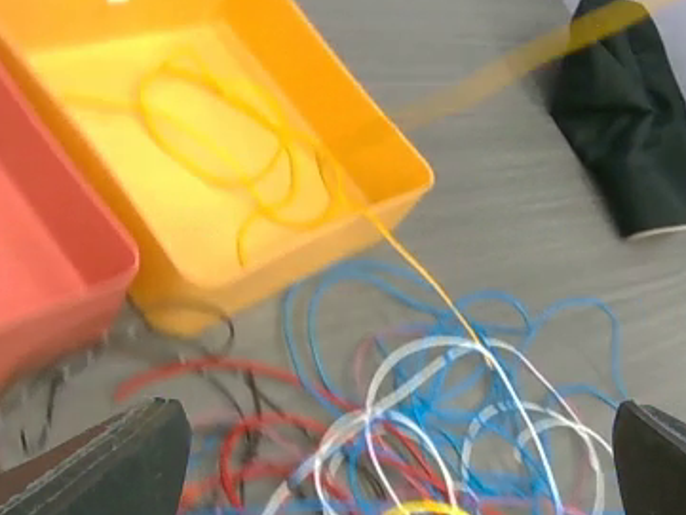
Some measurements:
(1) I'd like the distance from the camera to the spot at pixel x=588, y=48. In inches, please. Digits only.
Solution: 25
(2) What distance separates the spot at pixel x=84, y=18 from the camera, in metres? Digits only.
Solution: 0.45
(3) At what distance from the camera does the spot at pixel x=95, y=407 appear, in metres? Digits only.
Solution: 0.35
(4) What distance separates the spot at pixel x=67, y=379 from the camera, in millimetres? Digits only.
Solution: 347
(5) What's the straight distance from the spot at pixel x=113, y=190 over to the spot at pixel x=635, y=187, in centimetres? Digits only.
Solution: 43
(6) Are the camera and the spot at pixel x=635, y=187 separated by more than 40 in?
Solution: No.
